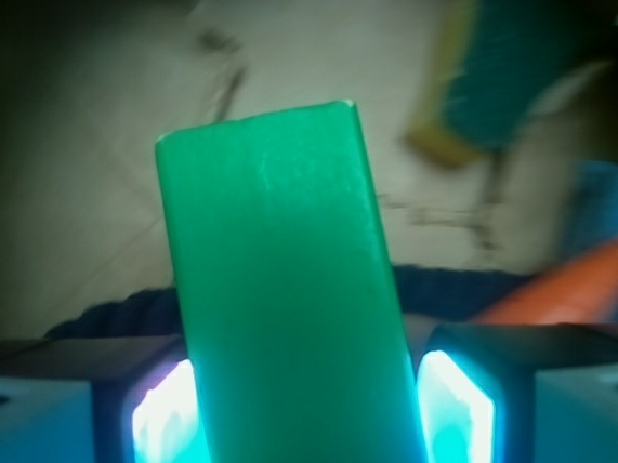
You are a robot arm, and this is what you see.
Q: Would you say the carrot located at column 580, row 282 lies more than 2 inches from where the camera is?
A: Yep
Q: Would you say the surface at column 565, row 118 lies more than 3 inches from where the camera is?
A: Yep
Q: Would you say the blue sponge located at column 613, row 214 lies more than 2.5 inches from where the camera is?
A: Yep
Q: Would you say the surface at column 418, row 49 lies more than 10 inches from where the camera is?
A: Nope
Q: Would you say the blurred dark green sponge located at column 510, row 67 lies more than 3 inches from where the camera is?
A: Yep
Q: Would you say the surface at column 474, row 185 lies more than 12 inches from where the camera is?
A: Nope
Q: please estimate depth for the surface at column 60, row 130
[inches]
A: About 4.6 inches
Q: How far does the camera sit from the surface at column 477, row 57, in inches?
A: About 4.3 inches
